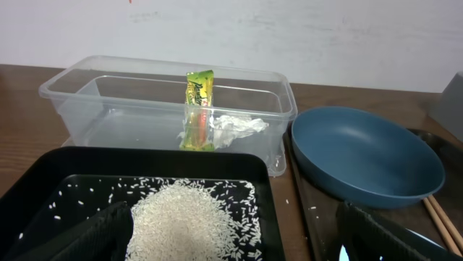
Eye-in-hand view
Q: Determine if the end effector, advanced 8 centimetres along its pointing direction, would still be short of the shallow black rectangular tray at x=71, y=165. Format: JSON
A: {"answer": true}
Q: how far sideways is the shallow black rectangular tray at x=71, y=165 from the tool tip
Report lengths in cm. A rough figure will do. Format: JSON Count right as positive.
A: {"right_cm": -21}
